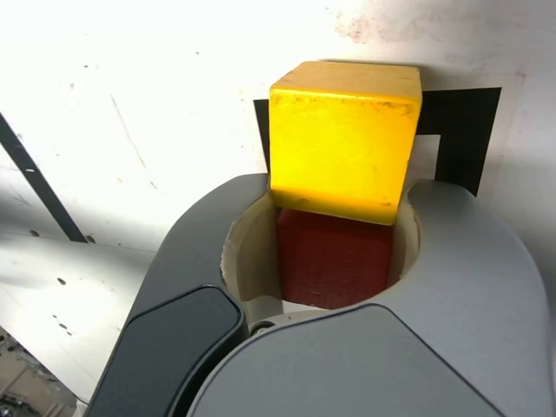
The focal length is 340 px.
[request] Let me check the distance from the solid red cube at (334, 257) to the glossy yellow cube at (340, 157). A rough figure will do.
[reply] around 4 centimetres
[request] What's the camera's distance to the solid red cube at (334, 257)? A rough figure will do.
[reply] around 11 centimetres
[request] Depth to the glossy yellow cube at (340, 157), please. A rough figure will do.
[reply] around 10 centimetres
